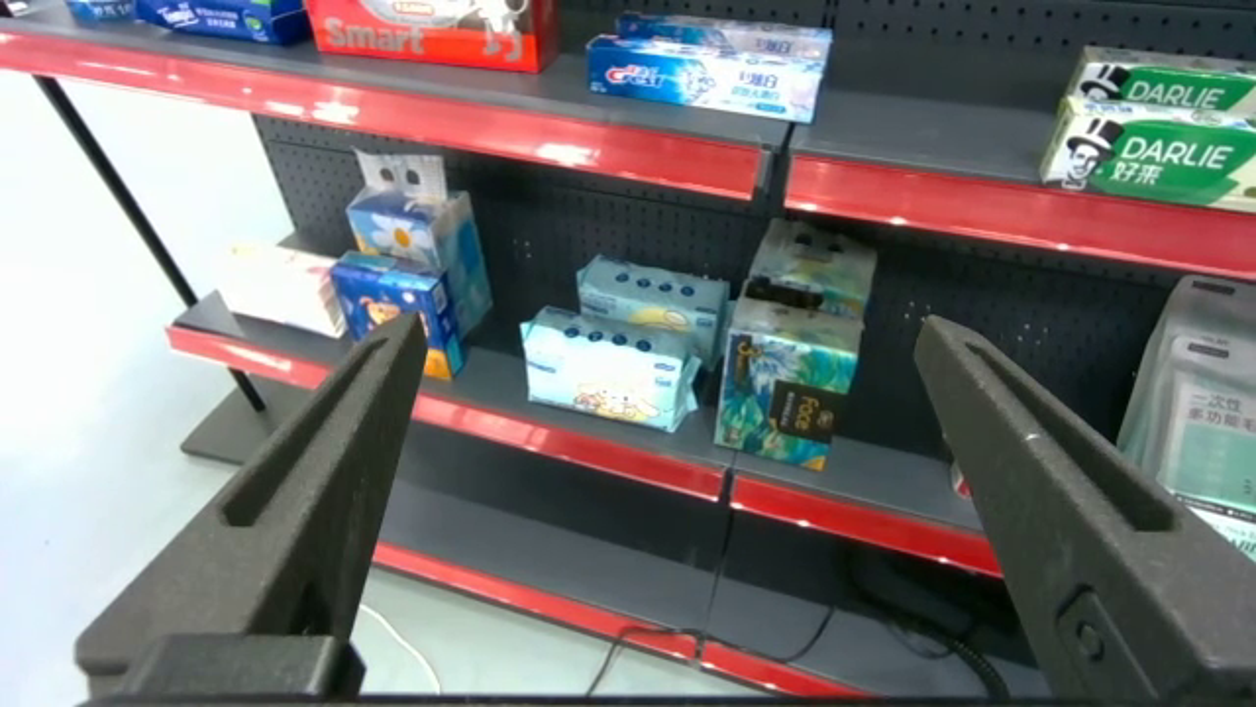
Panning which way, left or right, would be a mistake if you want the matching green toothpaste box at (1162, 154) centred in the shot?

left

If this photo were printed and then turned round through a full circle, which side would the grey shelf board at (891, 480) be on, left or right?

right

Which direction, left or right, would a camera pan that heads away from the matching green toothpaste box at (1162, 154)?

left

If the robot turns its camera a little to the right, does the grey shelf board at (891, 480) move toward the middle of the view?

yes

